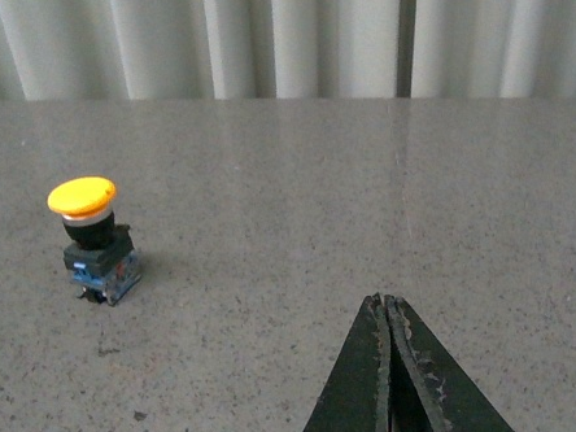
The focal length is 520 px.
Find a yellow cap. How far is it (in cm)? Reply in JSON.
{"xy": [84, 196], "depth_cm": 31.4}
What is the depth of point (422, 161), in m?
0.52
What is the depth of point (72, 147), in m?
0.56
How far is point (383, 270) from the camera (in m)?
0.37
